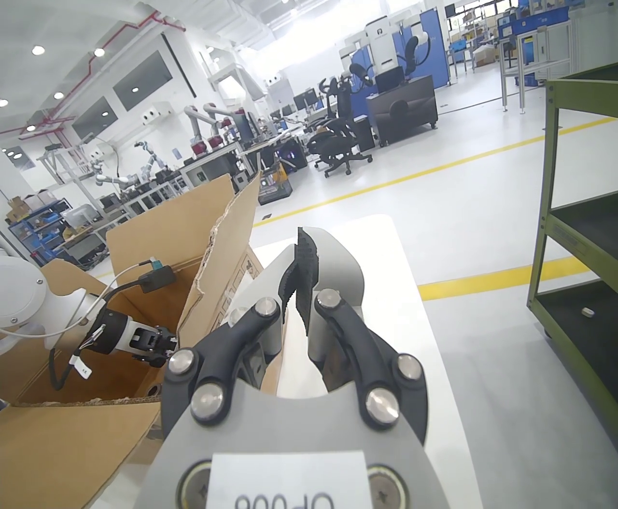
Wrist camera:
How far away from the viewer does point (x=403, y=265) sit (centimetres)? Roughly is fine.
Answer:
The camera is 40 centimetres from point (x=403, y=265).
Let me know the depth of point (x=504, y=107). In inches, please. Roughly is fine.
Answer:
Approximately 94 inches.
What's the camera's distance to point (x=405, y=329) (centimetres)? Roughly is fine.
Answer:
The camera is 31 centimetres from point (x=405, y=329).
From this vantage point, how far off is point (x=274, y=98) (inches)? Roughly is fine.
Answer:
Its depth is about 188 inches.
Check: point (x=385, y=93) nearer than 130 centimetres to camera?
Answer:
no
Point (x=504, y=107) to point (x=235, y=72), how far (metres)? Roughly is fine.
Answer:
Around 4.24 metres.
